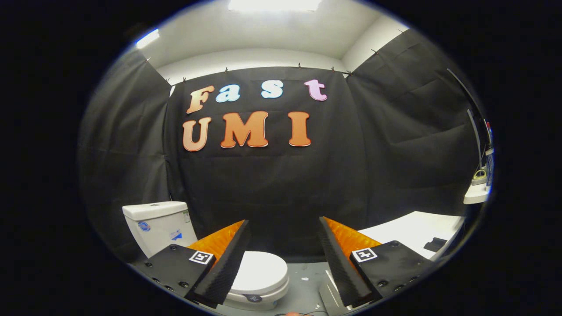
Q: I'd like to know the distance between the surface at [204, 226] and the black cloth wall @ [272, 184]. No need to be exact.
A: ~85 centimetres
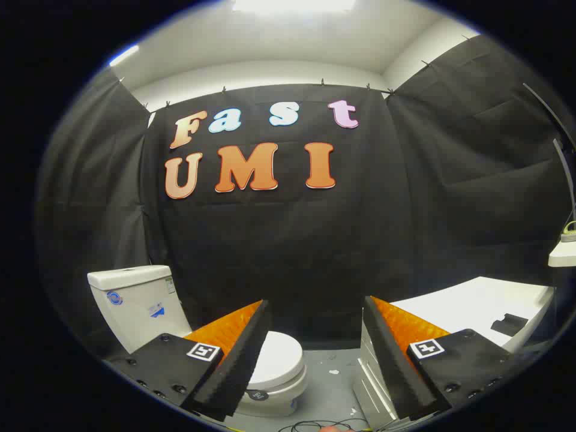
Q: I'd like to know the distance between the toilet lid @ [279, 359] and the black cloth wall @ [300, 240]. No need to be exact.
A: ~76 centimetres
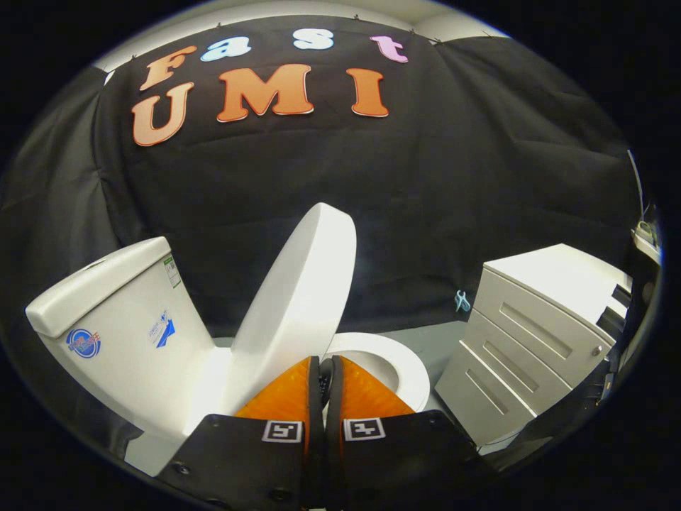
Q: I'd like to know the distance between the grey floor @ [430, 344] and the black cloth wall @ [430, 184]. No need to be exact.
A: ~92 centimetres
